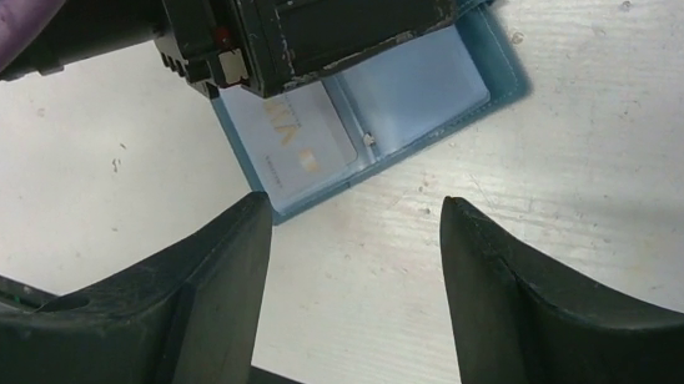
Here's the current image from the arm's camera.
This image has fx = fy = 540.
Is the card holder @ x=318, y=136 right of the gripper or left of it? Answer: Left.
What advance is still needed to bring the fingertips level with the card holder? Measure in cm. Answer: 9.5 cm.
